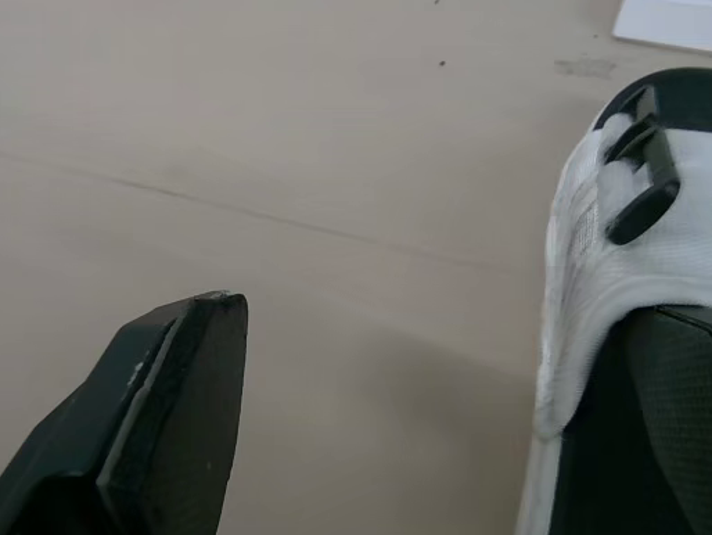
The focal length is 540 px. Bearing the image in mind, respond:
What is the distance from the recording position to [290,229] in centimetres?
18.1

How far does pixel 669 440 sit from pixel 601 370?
20mm

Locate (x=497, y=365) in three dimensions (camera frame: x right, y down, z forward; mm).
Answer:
(37, 25, 138)

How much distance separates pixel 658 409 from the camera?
8.3 cm

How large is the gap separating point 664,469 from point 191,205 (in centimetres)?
16.2

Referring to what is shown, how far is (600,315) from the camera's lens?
0.093 meters

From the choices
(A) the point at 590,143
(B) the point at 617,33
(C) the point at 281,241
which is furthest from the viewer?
(B) the point at 617,33

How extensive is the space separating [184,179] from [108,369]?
0.484 feet

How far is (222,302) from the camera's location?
0.088 m

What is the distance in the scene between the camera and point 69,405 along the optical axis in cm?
6.3

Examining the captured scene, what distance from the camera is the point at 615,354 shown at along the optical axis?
95mm

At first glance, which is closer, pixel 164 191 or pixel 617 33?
pixel 164 191

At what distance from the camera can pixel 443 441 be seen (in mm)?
122

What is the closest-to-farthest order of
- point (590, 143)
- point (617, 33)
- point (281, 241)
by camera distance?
point (590, 143) < point (281, 241) < point (617, 33)

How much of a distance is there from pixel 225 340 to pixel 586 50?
25.4cm

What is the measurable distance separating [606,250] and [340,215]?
0.100 meters

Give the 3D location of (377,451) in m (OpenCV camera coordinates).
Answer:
(0.005, 0.040, 0.119)

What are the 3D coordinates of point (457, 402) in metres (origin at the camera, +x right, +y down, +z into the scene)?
(0.025, 0.033, 0.130)

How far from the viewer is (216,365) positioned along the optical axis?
0.081 metres

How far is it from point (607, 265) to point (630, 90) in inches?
3.58

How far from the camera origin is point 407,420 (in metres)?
0.126
